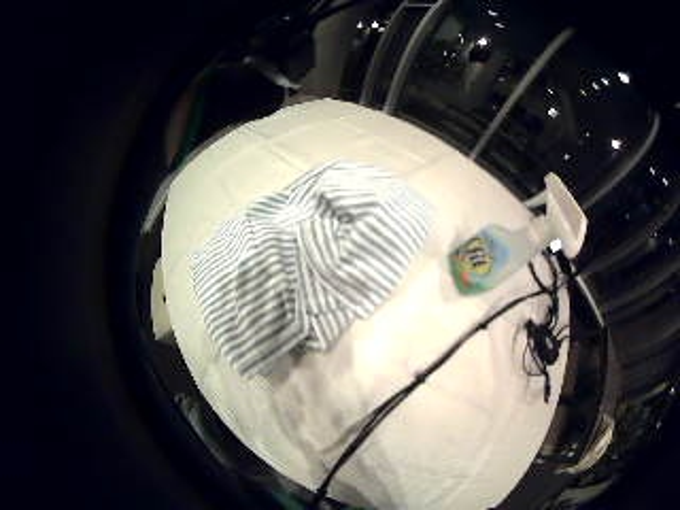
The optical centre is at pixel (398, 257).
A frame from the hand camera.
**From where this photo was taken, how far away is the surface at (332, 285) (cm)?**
18.6 cm from the camera.

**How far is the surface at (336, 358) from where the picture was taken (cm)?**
I'd say 17.3 cm.

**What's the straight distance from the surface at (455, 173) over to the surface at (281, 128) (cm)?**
Close to 54.6 cm.

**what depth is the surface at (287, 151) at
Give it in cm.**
It's roughly 30.1 cm from the lens.

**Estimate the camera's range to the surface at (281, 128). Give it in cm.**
I'd say 34.7 cm.

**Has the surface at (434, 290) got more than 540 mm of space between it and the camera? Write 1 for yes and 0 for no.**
0

